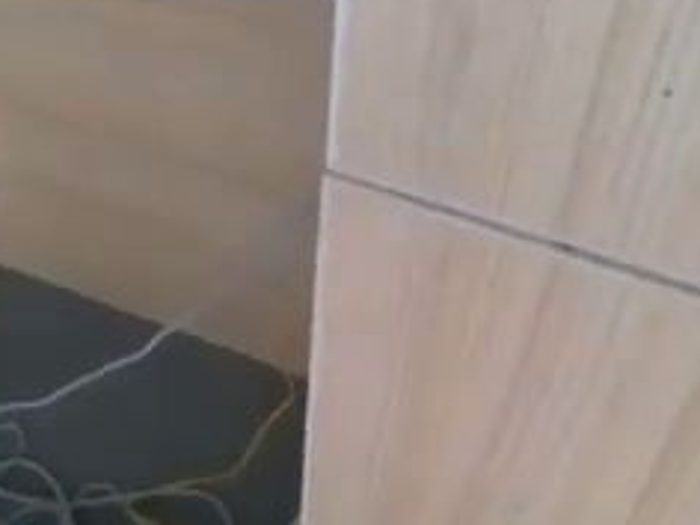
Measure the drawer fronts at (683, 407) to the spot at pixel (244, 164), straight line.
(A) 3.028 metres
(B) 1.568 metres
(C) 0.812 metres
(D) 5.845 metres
(C)
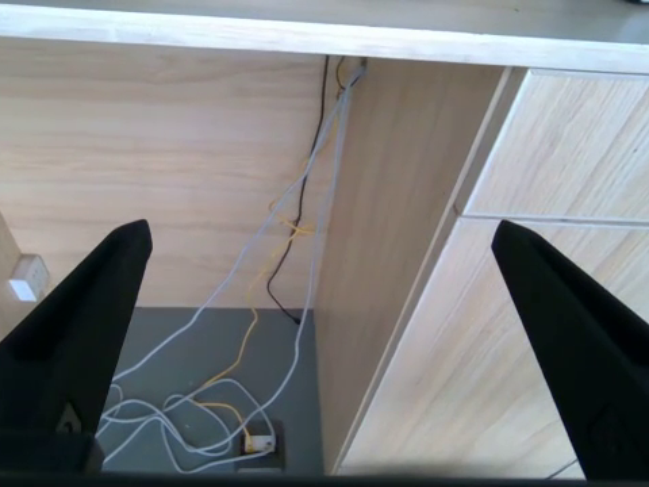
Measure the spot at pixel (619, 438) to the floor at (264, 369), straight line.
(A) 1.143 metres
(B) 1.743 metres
(A)
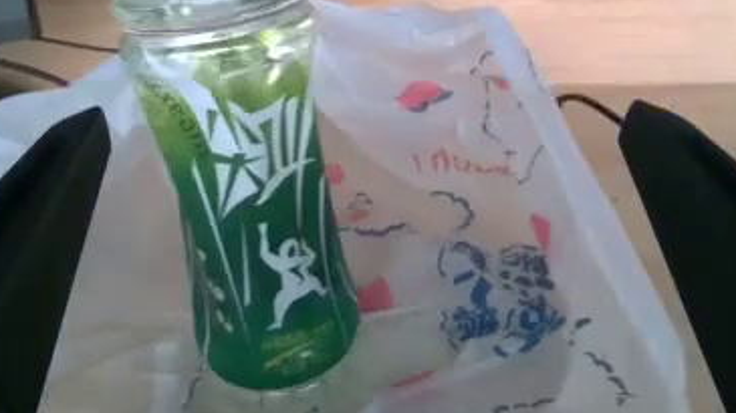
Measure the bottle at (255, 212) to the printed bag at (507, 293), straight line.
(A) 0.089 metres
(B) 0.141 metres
(B)
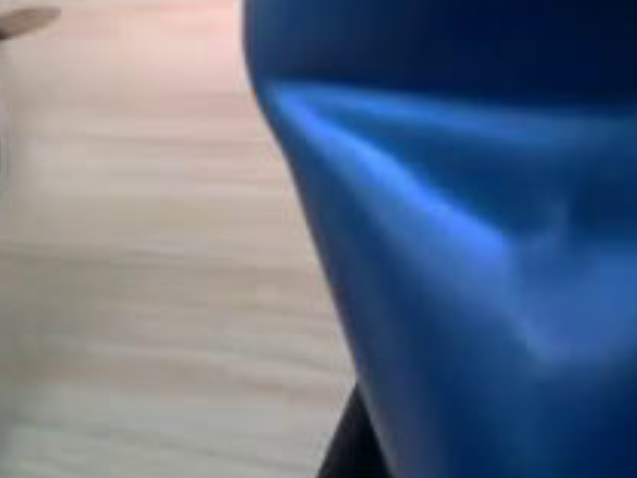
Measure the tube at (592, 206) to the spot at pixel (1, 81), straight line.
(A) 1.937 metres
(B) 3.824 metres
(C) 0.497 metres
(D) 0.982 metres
(C)
